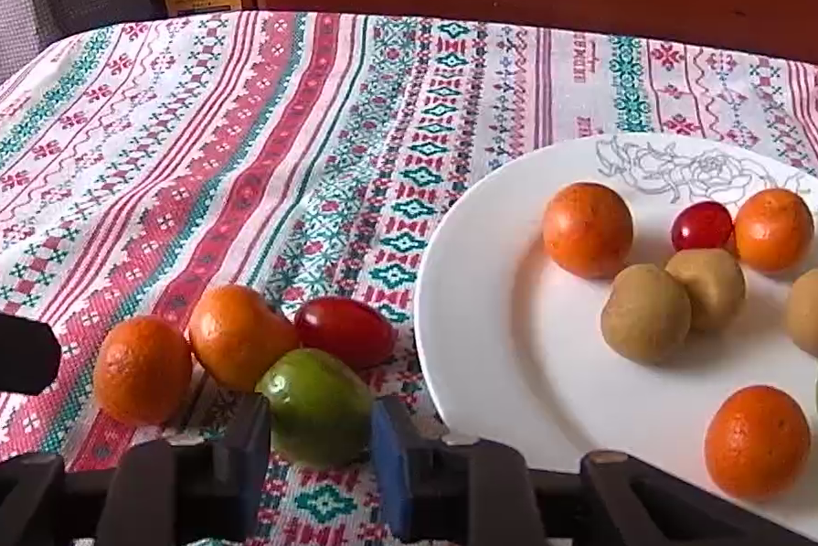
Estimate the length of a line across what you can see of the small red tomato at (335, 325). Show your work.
Physical size ≈ 3.0 cm
Opposite edges: (299, 310), (392, 350)
Size in pixels = sqrt((392 - 299)^2 + (350 - 310)^2) = 101 px
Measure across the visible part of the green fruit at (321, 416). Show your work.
Physical size ≈ 2.7 cm
Opposite edges: (301, 348), (336, 465)
Size in pixels = sqrt((336 - 301)^2 + (465 - 348)^2) = 122 px
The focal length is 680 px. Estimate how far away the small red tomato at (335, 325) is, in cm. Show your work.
Distance from the camera = focal length * physical size / size in pixels = 680 * 3.0 / 101 = 20.2 cm
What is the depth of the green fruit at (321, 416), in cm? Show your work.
Distance from the camera = focal length * physical size / size in pixels = 680 * 2.7 / 122 = 15.0 cm
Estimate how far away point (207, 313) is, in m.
0.188
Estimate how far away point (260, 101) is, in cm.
34.2
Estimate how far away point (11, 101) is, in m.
0.374
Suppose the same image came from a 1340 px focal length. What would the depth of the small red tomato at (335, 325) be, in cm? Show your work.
Distance from the camera = focal length * physical size / size in pixels = 1340 * 3.0 / 101 = 39.8 cm
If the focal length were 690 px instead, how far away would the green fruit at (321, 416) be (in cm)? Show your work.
Distance from the camera = focal length * physical size / size in pixels = 690 * 2.7 / 122 = 15.3 cm
